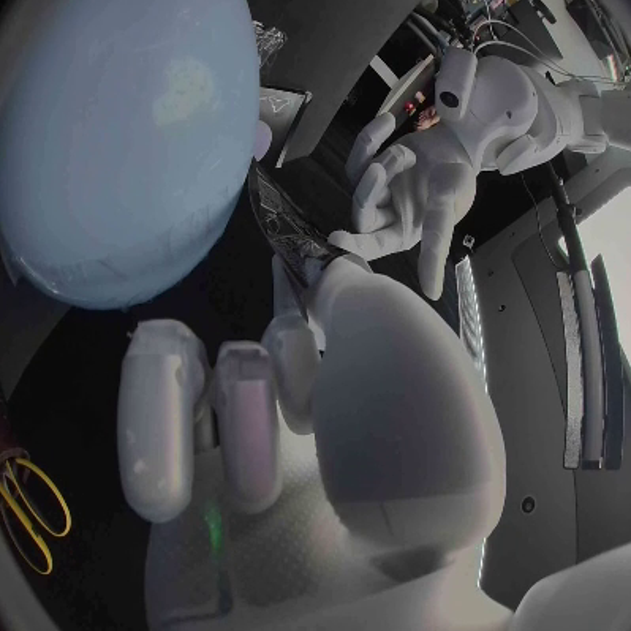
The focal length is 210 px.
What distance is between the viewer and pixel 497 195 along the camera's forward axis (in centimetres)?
198.7

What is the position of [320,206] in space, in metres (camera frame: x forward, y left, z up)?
(1.187, -0.024, 0.513)

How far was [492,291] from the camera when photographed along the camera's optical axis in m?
1.768

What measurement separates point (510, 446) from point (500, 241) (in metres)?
2.169

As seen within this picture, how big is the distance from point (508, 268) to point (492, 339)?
82.3 cm

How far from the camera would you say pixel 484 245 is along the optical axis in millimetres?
2274

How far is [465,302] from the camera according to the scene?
2.063 m

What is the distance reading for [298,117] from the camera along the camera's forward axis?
0.378 meters

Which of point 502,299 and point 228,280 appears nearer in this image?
point 228,280

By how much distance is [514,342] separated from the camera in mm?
1253

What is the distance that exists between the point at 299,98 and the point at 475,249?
122.37 inches

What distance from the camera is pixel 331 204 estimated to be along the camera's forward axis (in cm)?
126.0

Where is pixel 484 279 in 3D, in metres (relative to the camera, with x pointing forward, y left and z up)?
(1.970, -1.953, 0.352)

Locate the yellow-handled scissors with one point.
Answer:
[26,510]

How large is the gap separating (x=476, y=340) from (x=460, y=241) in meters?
1.432

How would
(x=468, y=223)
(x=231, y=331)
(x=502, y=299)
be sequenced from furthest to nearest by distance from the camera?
(x=468, y=223) > (x=502, y=299) > (x=231, y=331)

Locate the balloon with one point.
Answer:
(120, 135)

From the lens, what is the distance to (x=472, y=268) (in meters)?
2.279

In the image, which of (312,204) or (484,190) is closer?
(312,204)
